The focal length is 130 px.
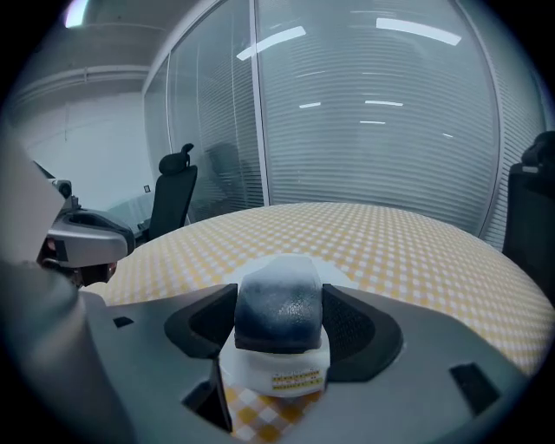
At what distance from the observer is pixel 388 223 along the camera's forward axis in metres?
0.26

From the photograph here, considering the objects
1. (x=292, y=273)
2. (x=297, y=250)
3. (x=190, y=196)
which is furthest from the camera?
(x=190, y=196)

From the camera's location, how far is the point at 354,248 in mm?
197

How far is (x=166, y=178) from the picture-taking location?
26.34 inches

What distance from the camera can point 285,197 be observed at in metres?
0.62

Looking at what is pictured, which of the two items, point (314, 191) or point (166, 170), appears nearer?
point (314, 191)

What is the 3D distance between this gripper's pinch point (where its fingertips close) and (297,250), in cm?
10.7

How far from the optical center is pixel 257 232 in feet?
0.89

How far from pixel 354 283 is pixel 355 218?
206mm

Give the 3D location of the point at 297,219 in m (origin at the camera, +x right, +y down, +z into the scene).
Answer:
(0.046, -0.003, 0.316)

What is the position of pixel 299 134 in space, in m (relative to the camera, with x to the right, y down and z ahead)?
(0.087, -0.352, 0.475)

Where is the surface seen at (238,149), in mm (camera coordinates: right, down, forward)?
(-220, -393, 651)

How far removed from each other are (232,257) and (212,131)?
848mm

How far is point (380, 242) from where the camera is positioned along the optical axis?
20.2cm

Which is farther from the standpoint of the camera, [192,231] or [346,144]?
[346,144]

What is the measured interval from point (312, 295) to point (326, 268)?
0.08 metres

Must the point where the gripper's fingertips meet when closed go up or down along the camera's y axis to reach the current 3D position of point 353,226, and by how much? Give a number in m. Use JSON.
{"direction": "up", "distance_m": 0.041}

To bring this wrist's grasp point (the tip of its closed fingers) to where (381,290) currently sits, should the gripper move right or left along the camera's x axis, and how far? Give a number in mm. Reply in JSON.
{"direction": "right", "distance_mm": 127}

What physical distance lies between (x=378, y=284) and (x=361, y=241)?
0.10m

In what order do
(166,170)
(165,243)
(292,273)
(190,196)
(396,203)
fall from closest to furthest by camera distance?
1. (292,273)
2. (165,243)
3. (396,203)
4. (190,196)
5. (166,170)

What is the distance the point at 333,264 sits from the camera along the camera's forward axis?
0.17 m

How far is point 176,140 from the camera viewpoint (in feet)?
2.93

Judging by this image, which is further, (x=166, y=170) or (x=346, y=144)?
(x=166, y=170)

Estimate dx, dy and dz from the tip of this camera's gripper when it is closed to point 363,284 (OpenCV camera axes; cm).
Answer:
(10.9, 2.3, 2.5)

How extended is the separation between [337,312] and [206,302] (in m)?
0.07

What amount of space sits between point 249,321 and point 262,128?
666 millimetres

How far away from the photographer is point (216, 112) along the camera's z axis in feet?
1.99
